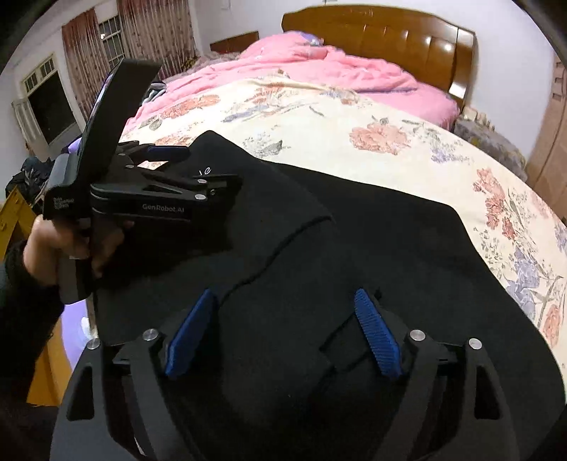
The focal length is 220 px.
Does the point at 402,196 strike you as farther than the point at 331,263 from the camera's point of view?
Yes

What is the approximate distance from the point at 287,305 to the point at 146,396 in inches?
3.23

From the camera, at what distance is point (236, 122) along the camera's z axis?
0.364 metres

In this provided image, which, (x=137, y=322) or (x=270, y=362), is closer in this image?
(x=270, y=362)

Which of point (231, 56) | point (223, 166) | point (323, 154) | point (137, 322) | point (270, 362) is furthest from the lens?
point (231, 56)

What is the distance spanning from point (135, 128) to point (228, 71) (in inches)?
33.82

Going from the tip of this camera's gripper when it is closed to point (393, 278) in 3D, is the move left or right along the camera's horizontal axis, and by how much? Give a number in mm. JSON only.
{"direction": "right", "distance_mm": 68}

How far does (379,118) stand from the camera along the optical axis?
311 millimetres

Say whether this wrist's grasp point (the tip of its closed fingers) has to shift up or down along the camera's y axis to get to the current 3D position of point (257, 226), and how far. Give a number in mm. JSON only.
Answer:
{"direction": "up", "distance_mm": 43}

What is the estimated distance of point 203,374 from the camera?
0.086m

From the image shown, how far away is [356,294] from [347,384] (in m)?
0.048

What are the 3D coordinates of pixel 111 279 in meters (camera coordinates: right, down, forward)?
(-0.153, 0.039, 0.144)

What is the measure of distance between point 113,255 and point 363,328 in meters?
0.213

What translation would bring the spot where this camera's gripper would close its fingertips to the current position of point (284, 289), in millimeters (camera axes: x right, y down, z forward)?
(-2, -8, -14)

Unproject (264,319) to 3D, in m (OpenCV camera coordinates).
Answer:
(-0.011, 0.043, 0.106)

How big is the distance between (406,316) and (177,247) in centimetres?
16.6

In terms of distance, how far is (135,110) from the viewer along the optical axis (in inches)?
3.80

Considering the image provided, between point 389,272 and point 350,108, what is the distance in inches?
13.37

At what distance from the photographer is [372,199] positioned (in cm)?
16.2

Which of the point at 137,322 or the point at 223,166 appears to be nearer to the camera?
the point at 137,322

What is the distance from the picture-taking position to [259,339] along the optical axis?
0.324ft

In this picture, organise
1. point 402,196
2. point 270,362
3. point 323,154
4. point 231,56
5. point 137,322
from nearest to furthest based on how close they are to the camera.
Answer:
1. point 270,362
2. point 137,322
3. point 402,196
4. point 323,154
5. point 231,56

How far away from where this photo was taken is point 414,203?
14.8 centimetres

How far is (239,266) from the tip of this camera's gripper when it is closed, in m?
0.034

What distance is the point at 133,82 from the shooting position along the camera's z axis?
83 mm

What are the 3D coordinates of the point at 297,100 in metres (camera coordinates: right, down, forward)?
(0.026, -0.288, 0.405)

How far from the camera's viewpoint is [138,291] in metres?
0.134
